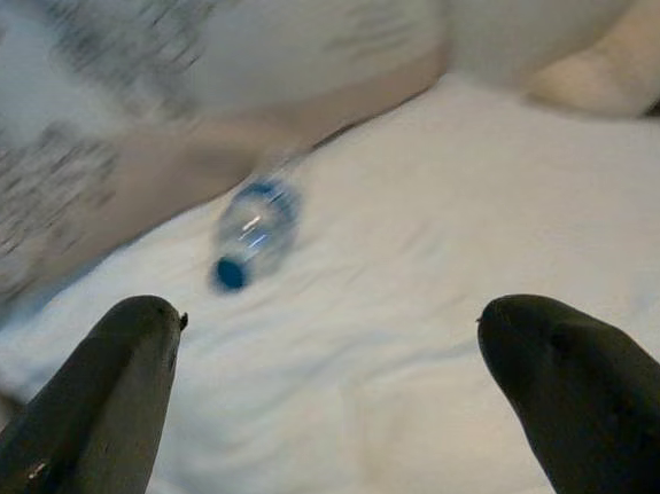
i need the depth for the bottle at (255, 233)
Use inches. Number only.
16.4
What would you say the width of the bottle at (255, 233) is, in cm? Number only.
7.3
